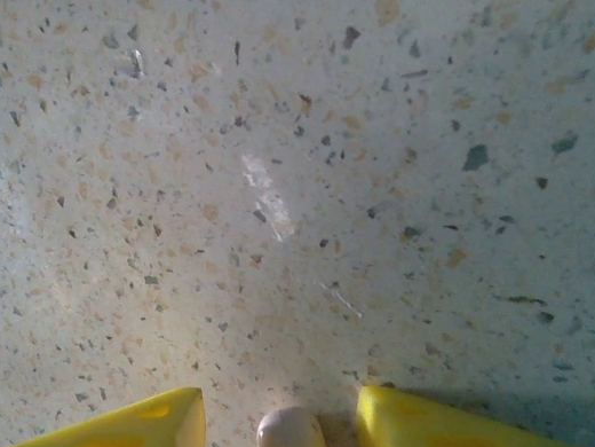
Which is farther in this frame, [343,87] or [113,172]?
[113,172]

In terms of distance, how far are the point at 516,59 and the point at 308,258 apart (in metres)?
0.05

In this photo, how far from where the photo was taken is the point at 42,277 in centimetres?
12.0

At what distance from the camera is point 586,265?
70 millimetres

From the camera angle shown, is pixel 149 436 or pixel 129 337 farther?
pixel 129 337

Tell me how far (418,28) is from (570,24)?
0.02 meters

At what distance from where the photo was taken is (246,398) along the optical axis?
0.10m

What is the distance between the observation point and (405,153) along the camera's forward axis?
0.249ft

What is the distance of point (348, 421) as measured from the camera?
0.09 m

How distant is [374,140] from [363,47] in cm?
1.5

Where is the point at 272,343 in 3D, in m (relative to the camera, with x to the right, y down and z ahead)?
(-0.005, 0.026, 0.096)

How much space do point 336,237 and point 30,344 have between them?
10.6 cm

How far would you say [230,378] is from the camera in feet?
0.34

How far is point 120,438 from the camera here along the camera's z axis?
67 mm

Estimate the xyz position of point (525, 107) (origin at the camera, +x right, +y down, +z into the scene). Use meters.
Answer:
(0.033, -0.017, 0.068)

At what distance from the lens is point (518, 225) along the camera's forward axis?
72 millimetres

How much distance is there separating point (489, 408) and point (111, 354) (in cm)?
9.2

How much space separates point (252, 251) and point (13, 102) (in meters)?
0.07

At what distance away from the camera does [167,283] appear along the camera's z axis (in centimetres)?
10.3

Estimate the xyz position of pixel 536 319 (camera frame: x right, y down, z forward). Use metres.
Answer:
(0.039, 0.016, 0.075)

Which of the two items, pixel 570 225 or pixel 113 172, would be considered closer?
pixel 570 225
